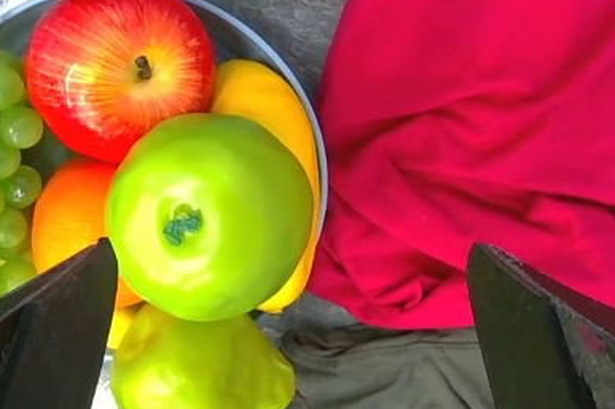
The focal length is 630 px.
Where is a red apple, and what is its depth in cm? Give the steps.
Position in the image: (120, 56)
Edges: (38, 110), (197, 16)
Span in pixels = √((197 − 38)² + (110 − 16)²) = 185 px
Actual span ≈ 7.6 cm
Distance = focal length × actual span ÷ span in pixels = 630 × 7.6 ÷ 185 = 25.9 cm
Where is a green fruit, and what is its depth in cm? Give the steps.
Position in the image: (209, 210)
Edges: (158, 307), (257, 124)
Span in pixels = √((257 − 158)² + (307 − 124)²) = 208 px
Actual span ≈ 7.4 cm
Distance = focal length × actual span ÷ span in pixels = 630 × 7.4 ÷ 208 = 22.4 cm
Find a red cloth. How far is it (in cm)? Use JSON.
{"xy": [587, 112], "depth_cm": 31.0}
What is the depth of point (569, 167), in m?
0.317
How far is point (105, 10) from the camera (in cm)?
24.3
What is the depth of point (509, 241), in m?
0.320
